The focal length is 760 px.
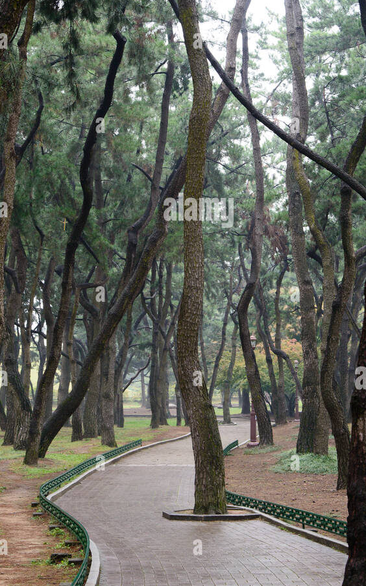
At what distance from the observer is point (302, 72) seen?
2011 cm

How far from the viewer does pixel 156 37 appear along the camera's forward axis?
64.7ft

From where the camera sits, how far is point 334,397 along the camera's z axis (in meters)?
14.6

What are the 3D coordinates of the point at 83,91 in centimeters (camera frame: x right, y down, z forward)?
(-289, -584, 2173)

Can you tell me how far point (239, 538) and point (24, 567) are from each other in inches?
112

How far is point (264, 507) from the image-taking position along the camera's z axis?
12573 millimetres

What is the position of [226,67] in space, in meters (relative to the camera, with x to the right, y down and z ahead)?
(0.99, -5.13, 16.97)

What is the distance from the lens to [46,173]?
22.2 metres

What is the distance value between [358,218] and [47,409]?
21.5 meters

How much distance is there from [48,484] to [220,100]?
8.65m

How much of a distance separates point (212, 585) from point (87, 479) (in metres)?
10.8

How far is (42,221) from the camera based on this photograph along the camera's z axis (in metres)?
23.9

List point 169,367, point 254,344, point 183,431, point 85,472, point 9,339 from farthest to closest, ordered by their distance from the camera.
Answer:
1. point 169,367
2. point 183,431
3. point 254,344
4. point 9,339
5. point 85,472

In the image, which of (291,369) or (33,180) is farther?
(291,369)

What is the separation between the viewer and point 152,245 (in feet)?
60.0

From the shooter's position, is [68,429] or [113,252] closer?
[113,252]

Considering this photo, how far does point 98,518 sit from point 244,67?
16029 mm

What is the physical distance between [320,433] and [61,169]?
10.7 metres

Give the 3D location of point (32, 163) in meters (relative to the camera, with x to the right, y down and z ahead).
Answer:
(-4.38, -3.75, 21.95)

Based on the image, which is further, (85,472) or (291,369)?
(291,369)

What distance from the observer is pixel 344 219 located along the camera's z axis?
13278 millimetres

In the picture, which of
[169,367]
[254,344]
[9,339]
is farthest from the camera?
[169,367]

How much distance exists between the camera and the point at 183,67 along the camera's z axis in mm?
22205
